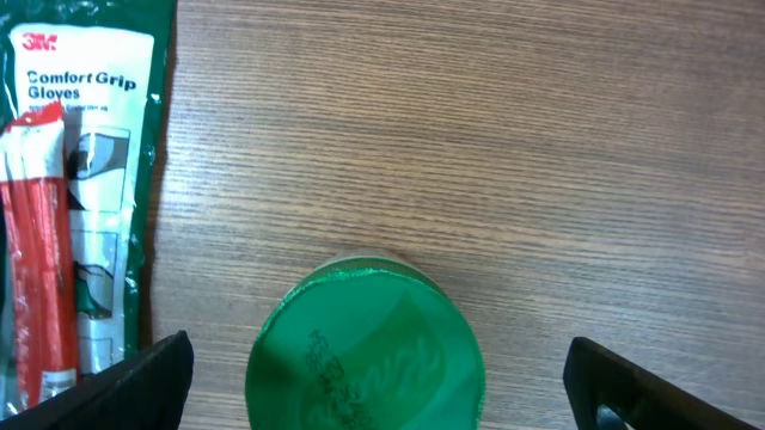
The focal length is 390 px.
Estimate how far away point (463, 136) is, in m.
0.192
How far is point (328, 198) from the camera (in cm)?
19.0
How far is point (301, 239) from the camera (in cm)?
18.9
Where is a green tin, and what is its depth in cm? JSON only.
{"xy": [367, 362], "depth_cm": 9.7}
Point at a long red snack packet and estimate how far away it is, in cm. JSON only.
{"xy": [32, 179], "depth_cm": 16.5}
